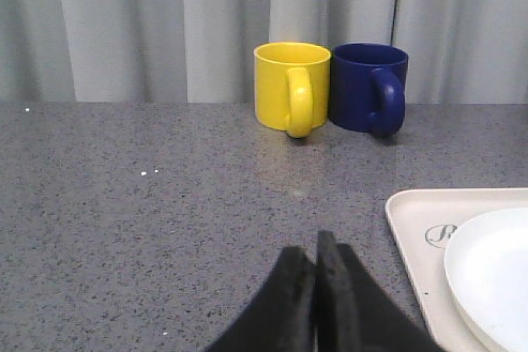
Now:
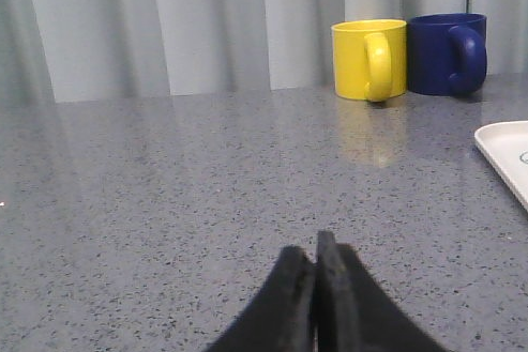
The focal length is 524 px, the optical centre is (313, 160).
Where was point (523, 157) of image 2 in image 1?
[427, 235]
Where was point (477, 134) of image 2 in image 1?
[387, 205]
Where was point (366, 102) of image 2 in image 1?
[286, 134]
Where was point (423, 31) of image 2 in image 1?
[346, 69]
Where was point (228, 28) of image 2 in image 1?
[143, 32]
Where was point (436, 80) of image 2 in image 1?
[356, 117]
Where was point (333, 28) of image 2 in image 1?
[256, 52]
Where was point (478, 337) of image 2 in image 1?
out of view
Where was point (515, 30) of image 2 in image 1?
[435, 62]
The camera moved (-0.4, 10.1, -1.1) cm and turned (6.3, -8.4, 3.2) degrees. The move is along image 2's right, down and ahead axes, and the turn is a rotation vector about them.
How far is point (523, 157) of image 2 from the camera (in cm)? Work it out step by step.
Same point in image 1: (427, 235)
Lens distortion: small
Without the rotation = (427, 235) rotated by (-6.3, 8.4, -3.2) degrees = (520, 291)
Parallax in y = 291 − 157 = 134 px
Pixels from centre = 291 − 160 = 131 px
Depth = (focal length × move down − pixels from centre × move ahead) / parallax = (524 × 10.1 − 131 × (-1.1)) / 134 = (5292.4 − (-144.1)) / 134 = 5436.5 / 134 = 40.6 cm
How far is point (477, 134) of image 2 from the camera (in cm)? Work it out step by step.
Same point in image 1: (387, 205)
Lens distortion: small
Without the rotation = (387, 205) rotated by (-6.3, 8.4, -3.2) degrees = (474, 260)
Parallax in y = 260 − 134 = 126 px
Pixels from centre = 260 − 160 = 100 px
Depth = (focal length × move down − pixels from centre × move ahead) / parallax = (524 × 10.1 − 100 × (-1.1)) / 126 = (5292.4 − (-110)) / 126 = 5402.4 / 126 = 42.9 cm
